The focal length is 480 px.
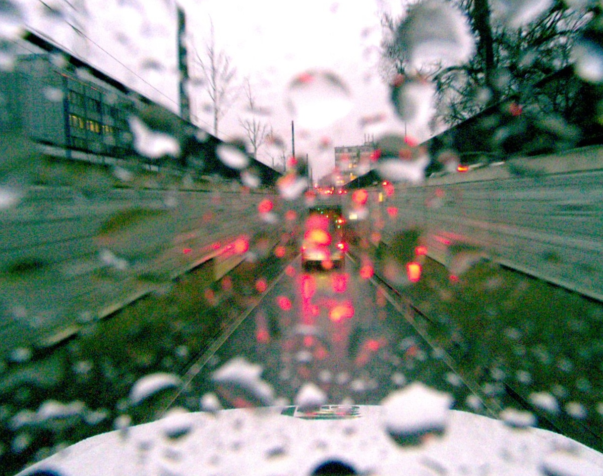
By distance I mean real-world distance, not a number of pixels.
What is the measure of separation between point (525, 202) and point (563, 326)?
169cm

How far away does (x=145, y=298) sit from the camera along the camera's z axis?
19.2 feet

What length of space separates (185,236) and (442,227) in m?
5.96

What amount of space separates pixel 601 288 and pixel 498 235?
2714mm

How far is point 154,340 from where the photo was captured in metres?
6.04

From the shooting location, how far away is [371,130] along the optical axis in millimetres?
36301

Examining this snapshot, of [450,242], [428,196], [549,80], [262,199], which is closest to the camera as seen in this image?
[549,80]

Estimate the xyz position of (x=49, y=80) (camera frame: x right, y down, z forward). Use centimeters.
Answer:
(-224, -139, 431)

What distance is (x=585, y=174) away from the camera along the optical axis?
4.81 m

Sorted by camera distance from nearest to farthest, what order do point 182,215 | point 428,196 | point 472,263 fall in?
point 182,215 → point 472,263 → point 428,196

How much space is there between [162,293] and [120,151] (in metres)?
1.90

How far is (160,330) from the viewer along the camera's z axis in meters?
6.31

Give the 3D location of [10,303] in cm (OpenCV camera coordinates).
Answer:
(-198, 43, 334)

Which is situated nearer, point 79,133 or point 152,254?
point 79,133

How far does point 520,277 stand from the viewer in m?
6.59

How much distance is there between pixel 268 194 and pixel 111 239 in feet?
46.8

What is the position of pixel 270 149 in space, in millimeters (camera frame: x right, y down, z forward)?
(-2351, -6861, 37204)

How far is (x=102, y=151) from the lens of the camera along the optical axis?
525cm

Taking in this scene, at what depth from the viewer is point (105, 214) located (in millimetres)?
4836

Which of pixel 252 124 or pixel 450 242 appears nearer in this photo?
pixel 450 242

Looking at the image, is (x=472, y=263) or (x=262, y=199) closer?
(x=472, y=263)

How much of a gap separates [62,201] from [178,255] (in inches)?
124

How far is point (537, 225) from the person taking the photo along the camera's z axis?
234 inches
